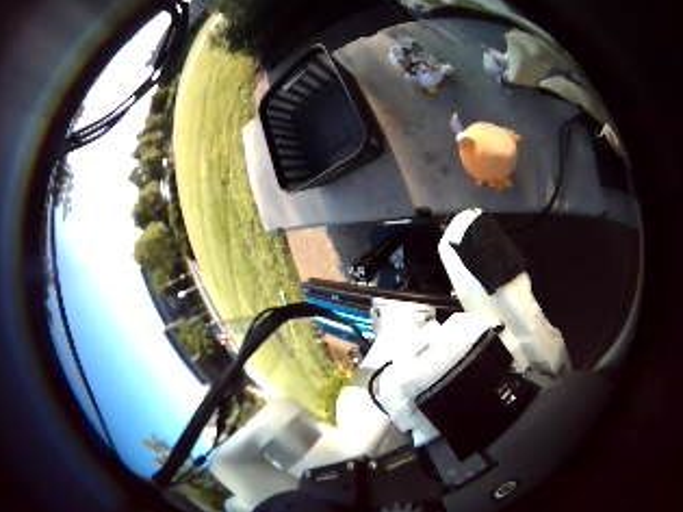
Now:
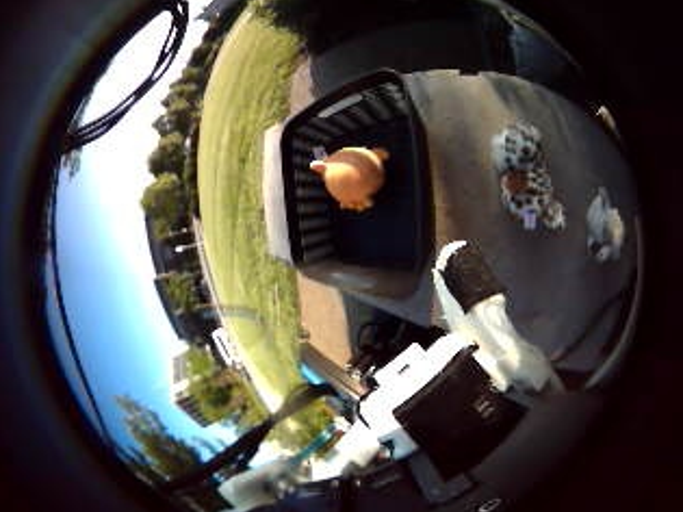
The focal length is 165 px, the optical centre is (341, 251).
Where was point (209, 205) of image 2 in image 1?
[200, 238]
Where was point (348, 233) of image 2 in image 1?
[322, 164]
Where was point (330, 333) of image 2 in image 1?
hidden
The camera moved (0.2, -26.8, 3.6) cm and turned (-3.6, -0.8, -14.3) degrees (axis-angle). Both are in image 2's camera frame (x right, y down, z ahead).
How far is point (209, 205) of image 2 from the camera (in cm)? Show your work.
Same point in image 1: (200, 238)
Lens distortion: too large to triangulate
Estimated depth ≈ 413.5 cm
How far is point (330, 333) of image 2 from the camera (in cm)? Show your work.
Same point in image 1: hidden, so can't triangulate
Estimated depth ≈ 162.6 cm
